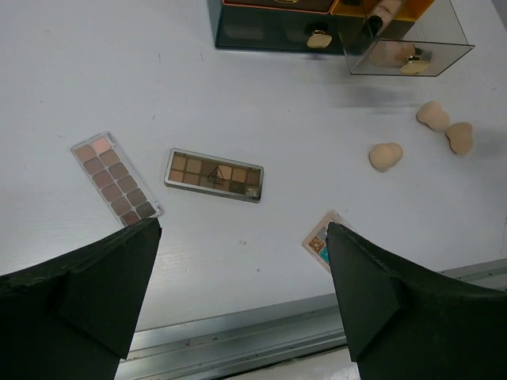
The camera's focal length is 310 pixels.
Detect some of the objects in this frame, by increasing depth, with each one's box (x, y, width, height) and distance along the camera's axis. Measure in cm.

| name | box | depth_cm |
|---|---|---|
| small square eyeshadow palette | [71, 132, 91, 94] | 39.1 |
| makeup bottle | [369, 40, 49, 27] | 40.9 |
| small square eyeshadow palette | [164, 149, 100, 54] | 41.1 |
| beige makeup sponge | [369, 143, 34, 29] | 47.4 |
| beige makeup sponge | [417, 101, 33, 30] | 53.2 |
| beige makeup sponge | [446, 123, 28, 32] | 53.8 |

